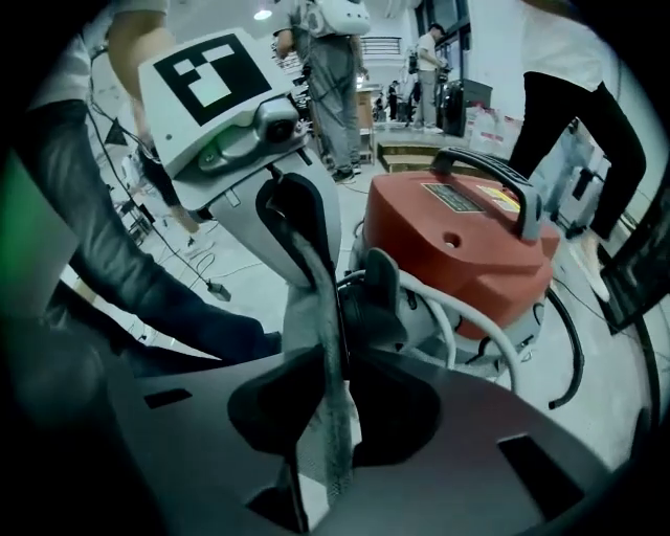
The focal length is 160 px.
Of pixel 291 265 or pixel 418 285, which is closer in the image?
pixel 418 285

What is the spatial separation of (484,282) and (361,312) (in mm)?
86

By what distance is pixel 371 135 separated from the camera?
1437 millimetres

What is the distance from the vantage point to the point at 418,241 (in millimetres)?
97

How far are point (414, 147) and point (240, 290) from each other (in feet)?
6.631

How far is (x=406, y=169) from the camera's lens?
1.264 meters

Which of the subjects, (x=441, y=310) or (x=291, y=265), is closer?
(x=441, y=310)

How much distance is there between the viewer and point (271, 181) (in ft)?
0.343

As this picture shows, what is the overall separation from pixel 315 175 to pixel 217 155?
73mm

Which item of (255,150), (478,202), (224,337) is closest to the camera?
(255,150)

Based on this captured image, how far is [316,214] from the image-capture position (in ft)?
0.414

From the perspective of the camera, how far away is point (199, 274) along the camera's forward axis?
0.803 meters

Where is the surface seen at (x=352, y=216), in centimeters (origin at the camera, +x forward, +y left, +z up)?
(92.7, -8.7, 32.5)

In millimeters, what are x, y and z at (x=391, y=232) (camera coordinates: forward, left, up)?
(122, -43, 30)

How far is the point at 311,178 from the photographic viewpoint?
11.4 cm

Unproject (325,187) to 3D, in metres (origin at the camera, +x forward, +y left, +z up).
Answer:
(0.123, 0.011, 0.068)

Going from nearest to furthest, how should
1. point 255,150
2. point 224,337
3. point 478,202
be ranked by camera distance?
point 255,150 < point 478,202 < point 224,337

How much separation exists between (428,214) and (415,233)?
2.7 centimetres

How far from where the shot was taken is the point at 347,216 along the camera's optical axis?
0.938 m

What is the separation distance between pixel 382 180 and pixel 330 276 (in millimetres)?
115

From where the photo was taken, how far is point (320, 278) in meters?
0.125

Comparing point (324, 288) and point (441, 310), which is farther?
point (324, 288)

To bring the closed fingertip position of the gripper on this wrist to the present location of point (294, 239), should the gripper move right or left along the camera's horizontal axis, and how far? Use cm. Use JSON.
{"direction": "left", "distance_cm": 3.0}

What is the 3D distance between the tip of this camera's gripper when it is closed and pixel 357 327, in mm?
24

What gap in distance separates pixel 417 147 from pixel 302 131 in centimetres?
194.5

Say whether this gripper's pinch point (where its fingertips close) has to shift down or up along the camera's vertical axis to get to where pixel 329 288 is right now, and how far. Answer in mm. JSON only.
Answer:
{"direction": "up", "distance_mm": 38}

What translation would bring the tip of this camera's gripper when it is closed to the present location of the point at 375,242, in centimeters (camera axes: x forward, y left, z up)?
(4.3, -4.3, 7.9)
